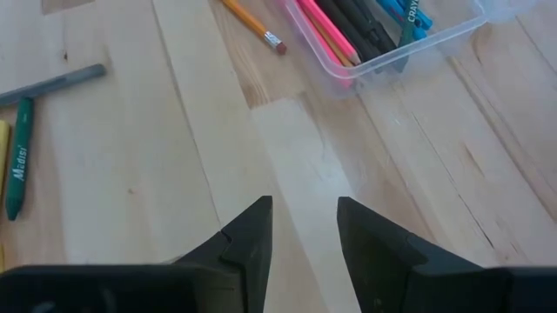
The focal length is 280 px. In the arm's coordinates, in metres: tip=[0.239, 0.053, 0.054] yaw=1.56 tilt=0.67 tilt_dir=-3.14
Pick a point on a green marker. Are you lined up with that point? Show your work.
Green marker: at (23, 124)
Spot straight below the gripper: (298, 223)
Gap right in the picture: about -0.192 m
Gap up in the picture: about 0.068 m
Picture right, in the arm's axes = (cos(yaw), sin(yaw)) = (cos(1.56), sin(1.56)) = (0.011, 1.000)
Picture up, in the arm's axes = (-sin(yaw), cos(yaw)) = (-1.000, 0.011)
Move = gap right * picture right + gap up * picture up = -0.192 * (0.011, 1.000) + 0.068 * (-1.000, 0.011) = (-0.070, -0.191) m
Goal = tip + move = (0.239, 0.053) + (-0.070, -0.191) = (0.169, -0.138) m
Distance to move = sqrt((-0.070)^2 + (-0.191)^2) = 0.203 m
Lined up (within 0.02 m)? 0.203 >= 0.02, so no
